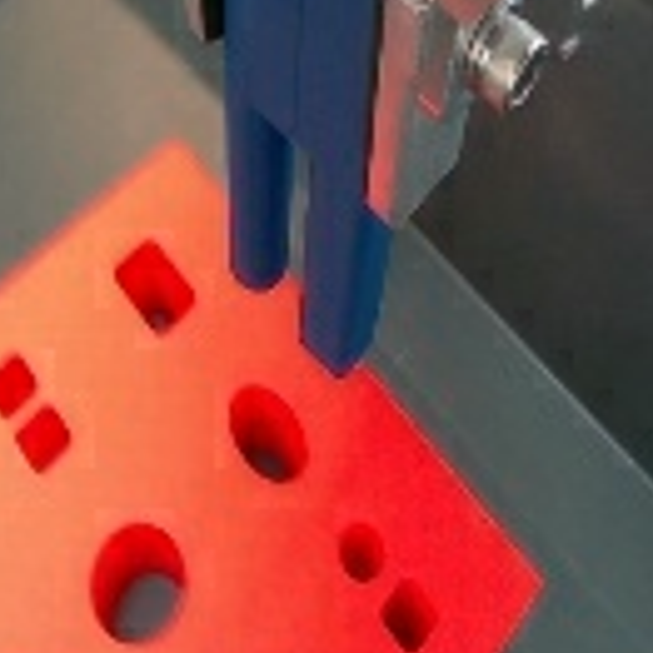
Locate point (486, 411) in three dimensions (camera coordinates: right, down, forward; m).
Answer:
(0.080, 0.031, 0.402)

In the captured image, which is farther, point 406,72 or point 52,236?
point 52,236

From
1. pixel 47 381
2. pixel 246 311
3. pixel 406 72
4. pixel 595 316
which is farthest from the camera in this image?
pixel 595 316

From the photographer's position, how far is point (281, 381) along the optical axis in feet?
1.122

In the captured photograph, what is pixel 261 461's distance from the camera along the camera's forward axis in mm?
367

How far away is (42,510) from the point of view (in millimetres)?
310

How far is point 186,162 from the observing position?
38.2 cm

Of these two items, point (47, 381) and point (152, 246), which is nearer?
point (47, 381)

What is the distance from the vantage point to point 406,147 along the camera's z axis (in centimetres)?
12.8

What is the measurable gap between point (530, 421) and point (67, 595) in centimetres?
23.1

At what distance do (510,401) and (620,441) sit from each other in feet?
0.180

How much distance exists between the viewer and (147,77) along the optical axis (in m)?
0.464

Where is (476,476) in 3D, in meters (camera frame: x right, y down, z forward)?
(0.072, 0.054, 0.389)

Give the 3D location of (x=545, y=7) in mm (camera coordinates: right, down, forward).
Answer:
(96, -105, 337)

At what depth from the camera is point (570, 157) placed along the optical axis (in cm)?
35.4

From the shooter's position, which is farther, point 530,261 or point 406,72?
point 530,261

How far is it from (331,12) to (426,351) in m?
0.293

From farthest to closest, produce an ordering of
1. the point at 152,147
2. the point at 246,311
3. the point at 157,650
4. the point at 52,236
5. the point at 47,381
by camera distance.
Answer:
the point at 152,147
the point at 52,236
the point at 246,311
the point at 47,381
the point at 157,650

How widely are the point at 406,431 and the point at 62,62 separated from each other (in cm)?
27.9

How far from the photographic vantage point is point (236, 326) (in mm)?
349

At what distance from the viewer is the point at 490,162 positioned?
15.15 inches

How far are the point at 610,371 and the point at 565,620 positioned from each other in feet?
0.299

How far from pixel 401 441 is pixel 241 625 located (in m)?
0.088
